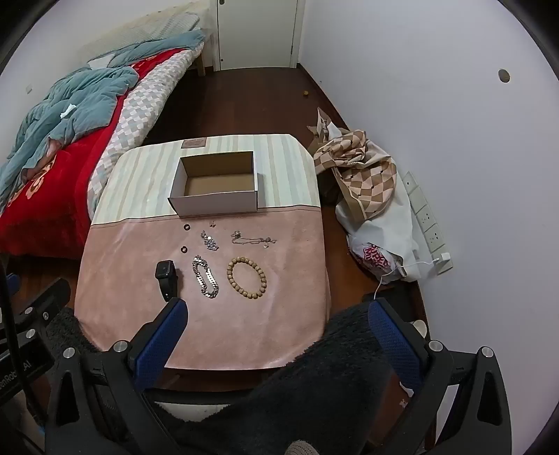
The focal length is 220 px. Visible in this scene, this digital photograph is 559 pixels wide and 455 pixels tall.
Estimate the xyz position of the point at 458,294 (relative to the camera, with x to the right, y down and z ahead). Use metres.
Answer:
(0.658, 0.206, 0.562)

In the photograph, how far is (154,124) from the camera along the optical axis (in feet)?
2.32

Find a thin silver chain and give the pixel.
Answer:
(253,240)

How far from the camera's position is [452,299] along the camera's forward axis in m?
0.59

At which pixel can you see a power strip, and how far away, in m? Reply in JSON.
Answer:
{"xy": [428, 224], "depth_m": 0.710}

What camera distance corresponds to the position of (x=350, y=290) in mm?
855

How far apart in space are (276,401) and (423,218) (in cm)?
83.1

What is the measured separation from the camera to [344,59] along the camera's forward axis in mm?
1037

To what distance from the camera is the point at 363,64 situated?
0.87 meters

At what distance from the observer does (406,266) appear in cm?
69.2

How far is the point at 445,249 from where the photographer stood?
24.83 inches

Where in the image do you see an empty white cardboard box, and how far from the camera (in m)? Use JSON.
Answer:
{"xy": [213, 205], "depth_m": 0.430}

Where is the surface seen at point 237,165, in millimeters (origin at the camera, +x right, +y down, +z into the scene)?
(-97, -172, 490)

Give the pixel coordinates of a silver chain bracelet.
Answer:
(206,277)

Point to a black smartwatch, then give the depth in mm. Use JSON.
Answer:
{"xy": [166, 273], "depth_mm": 341}

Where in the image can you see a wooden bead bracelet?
(246, 277)

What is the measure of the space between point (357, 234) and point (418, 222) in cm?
28.1

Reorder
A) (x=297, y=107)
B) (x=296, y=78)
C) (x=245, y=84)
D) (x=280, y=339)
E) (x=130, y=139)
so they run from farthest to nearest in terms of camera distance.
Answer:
1. (x=296, y=78)
2. (x=245, y=84)
3. (x=297, y=107)
4. (x=130, y=139)
5. (x=280, y=339)

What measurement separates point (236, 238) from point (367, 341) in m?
0.31

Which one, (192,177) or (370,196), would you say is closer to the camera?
(192,177)

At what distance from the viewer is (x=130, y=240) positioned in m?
0.41

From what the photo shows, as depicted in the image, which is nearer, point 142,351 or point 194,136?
point 142,351

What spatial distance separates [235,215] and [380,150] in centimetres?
76.4
